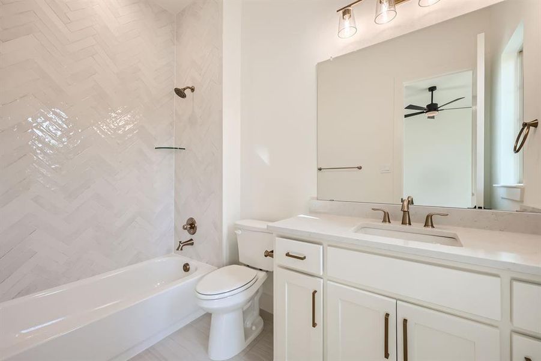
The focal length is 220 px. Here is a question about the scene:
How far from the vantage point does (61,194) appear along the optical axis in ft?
5.45

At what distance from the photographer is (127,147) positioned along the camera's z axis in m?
2.01

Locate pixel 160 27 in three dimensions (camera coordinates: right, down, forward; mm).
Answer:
(-1115, -1544, 2229)

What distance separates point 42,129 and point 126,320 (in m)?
1.46

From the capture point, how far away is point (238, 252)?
6.64 ft

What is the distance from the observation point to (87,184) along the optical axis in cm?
178

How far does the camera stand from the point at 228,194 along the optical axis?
1964 mm

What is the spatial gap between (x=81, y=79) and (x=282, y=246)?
203 centimetres

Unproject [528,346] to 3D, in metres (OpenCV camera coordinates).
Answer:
(0.77, 0.49, 0.65)

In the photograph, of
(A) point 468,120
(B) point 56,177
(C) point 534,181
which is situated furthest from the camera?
(B) point 56,177

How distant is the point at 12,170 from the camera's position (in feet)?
4.83

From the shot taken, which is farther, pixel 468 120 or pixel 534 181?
pixel 468 120

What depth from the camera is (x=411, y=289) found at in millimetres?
818

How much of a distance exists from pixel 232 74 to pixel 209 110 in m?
0.39

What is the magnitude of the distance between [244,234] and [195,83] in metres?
1.53

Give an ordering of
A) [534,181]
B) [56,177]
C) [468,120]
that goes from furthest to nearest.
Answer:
[56,177] → [468,120] → [534,181]

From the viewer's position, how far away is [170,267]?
2199 mm

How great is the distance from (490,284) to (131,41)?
2.86 metres

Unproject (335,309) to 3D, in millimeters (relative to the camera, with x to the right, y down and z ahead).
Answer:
(294, 579, 987)

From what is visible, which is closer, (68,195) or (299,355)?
(299,355)

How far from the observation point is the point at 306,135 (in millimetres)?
1725

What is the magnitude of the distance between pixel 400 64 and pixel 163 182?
88.3 inches

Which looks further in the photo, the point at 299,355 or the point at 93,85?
the point at 93,85
